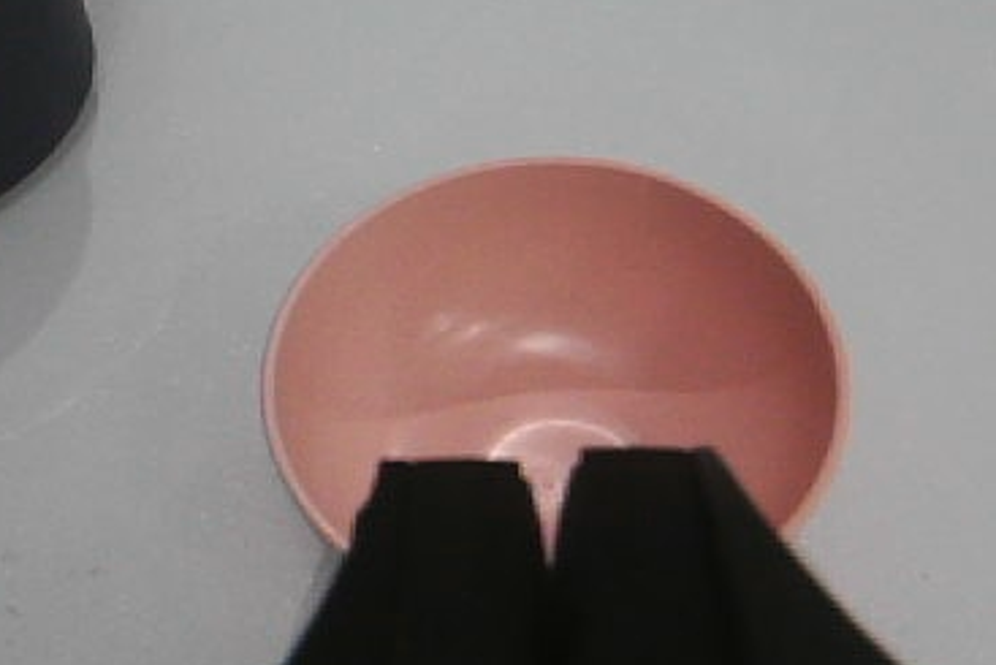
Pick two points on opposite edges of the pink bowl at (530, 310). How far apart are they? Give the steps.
Physical span: about 15.0 cm
Edges: (268, 357), (837, 340)
Apparent span = sqrt((837 - 268)^2 + (357 - 340)^2) = 569 px
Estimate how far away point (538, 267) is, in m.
0.395
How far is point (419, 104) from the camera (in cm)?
47.5
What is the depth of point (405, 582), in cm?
9.4
